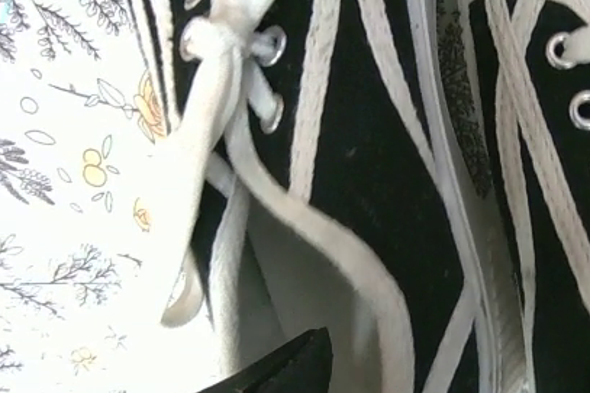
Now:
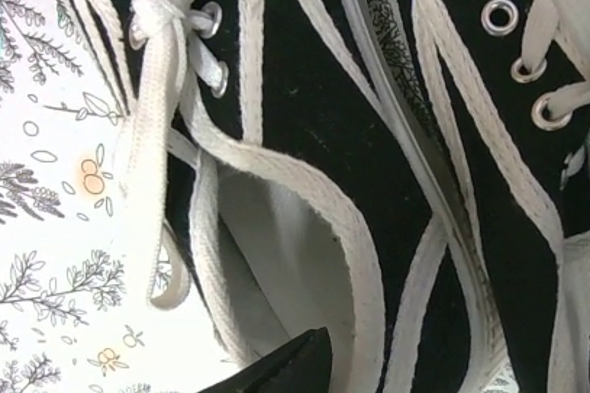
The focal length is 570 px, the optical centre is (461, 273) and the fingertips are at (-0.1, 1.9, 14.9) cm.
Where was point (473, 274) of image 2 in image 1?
[492, 345]
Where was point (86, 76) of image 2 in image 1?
[103, 61]
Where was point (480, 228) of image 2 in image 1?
[535, 312]
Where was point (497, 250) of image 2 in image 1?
[554, 341]
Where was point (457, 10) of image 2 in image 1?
[545, 95]
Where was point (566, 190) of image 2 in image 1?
out of view
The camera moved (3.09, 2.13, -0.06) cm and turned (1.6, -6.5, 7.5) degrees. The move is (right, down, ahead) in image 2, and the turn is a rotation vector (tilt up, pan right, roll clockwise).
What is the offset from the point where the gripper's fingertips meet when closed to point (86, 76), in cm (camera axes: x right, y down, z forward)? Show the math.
Match in image 1: (103, 61)
Lens distortion: small
Corrected for the turn = (103, 61) rotated by (-1.6, 6.5, -7.5) degrees = (169, 132)
Parallax in x = 169 - 86 = 83 px
Pixels from centre = 169 - 461 = -292 px
Depth = (focal length * move right - pixels from centre * move ahead) / parallax = (570 * 3.09 - (-292) * (-0.06)) / 83 = (1761.3 - 17.52) / 83 = 1743.78 / 83 = 21.0 cm
Right of the camera ≈ -14.1 cm
Down from the camera ≈ -7.4 cm
From the fingertips = (right, down, depth) - fingertips = (-14.1, -7.4, 21.0) - (-0.1, 1.9, 14.9) = (-14.0, -9.3, 6.1) cm
Between the fingers? no
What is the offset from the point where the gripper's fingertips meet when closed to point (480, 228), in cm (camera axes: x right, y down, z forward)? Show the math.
Match in image 1: (535, 312)
Lens distortion: small
Corrected for the turn = (535, 312) rotated by (-1.6, 6.5, -7.5) degrees = (608, 314)
Parallax in x = 608 - 480 = 128 px
Pixels from centre = 608 - 461 = 147 px
Depth = (focal length * move right - pixels from centre * move ahead) / parallax = (570 * 3.09 - 147 * (-0.06)) / 128 = (1761.3 - (-8.82)) / 128 = 1770.12 / 128 = 13.8 cm
Right of the camera = (x - centre x) * depth / focal length = (480 - 461) * 13.8 / 570 = 0.5 cm
Down from the camera = (y - centre y) * depth / focal length = (228 - 273) * 13.8 / 570 = -1.1 cm
From the fingertips = (right, down, depth) - fingertips = (0.5, -1.1, 13.8) - (-0.1, 1.9, 14.9) = (0.6, -3.0, -1.1) cm
Between the fingers? no
